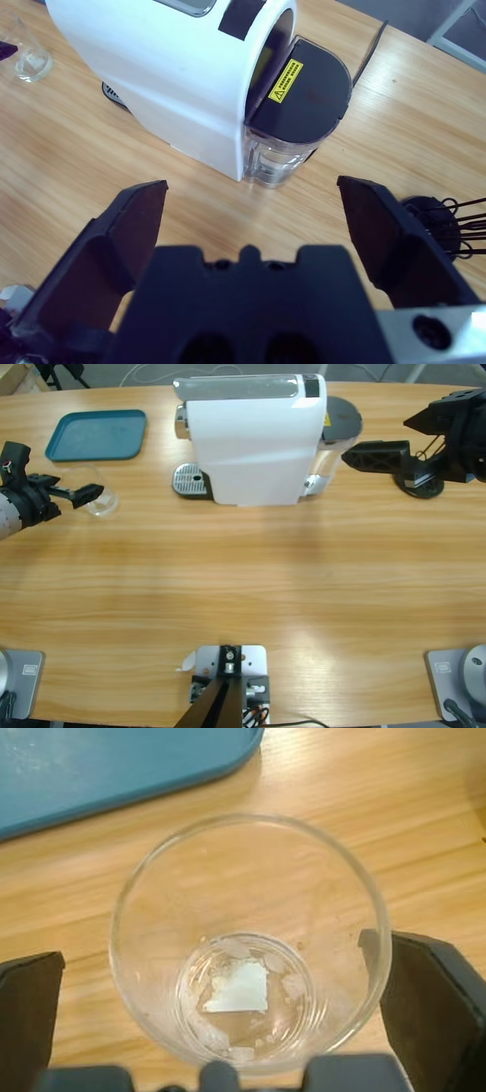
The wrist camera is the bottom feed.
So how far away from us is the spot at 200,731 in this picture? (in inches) 9.6 inches.
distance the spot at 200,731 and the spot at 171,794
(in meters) 0.044 meters.
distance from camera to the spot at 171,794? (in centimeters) 22.7 centimeters.
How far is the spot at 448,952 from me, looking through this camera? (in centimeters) 9.5 centimeters.
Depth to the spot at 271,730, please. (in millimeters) 246 millimeters.
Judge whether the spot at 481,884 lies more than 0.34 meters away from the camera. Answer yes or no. No.
